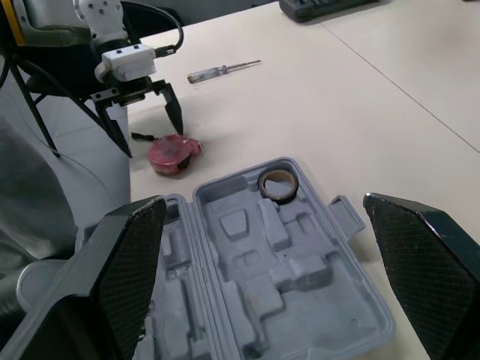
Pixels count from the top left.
width of the black tape roll @ column 275, row 175	4 cm
the black tape roll @ column 275, row 175 depth (from camera)	33 cm
